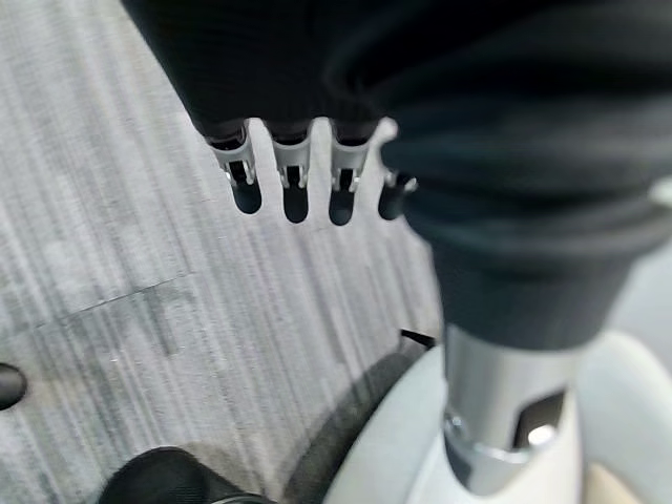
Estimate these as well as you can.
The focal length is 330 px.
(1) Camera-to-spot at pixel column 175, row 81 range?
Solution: roughly 7.4 centimeters
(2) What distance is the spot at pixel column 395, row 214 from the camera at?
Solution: roughly 14.7 centimeters
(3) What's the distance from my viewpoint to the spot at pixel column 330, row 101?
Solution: roughly 7.8 centimeters
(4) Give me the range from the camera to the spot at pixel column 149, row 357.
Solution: roughly 49.5 centimeters
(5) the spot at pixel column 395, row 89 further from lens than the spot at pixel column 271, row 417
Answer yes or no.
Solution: no
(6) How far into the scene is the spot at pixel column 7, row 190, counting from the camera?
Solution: roughly 40.7 centimeters
